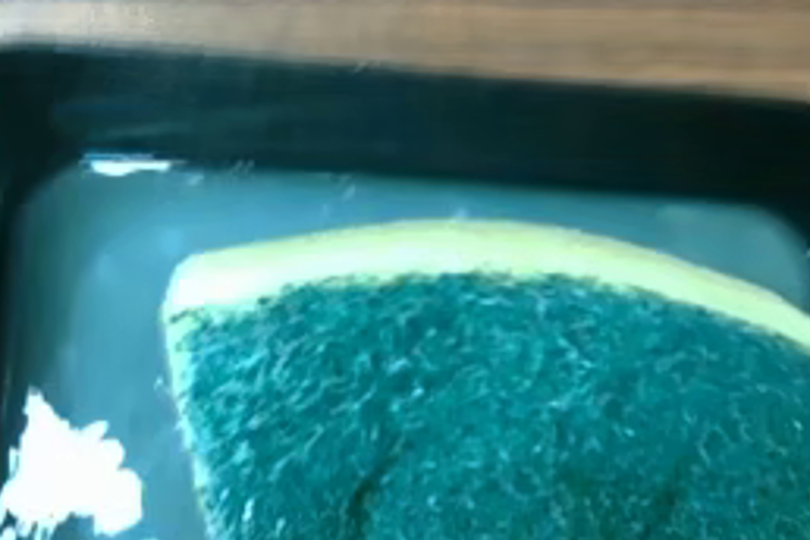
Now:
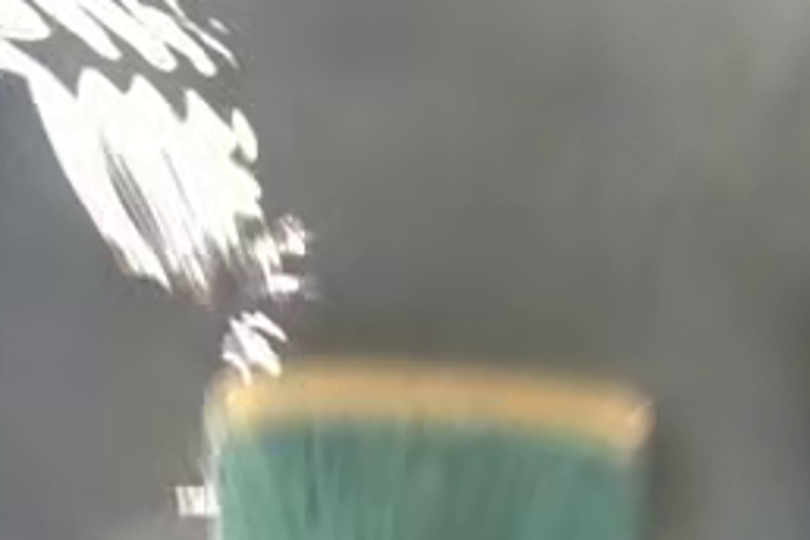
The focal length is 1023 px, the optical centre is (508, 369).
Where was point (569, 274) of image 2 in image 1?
out of view
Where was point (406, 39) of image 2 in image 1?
out of view
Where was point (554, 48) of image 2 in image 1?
out of view
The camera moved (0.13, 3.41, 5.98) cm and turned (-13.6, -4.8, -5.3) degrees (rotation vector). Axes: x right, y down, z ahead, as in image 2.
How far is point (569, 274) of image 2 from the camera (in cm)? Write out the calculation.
Match in image 1: out of view, so can't triangulate
Depth ≈ 15.2 cm
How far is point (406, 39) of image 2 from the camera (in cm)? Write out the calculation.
Match in image 1: out of view, so can't triangulate
Depth ≈ 14.9 cm
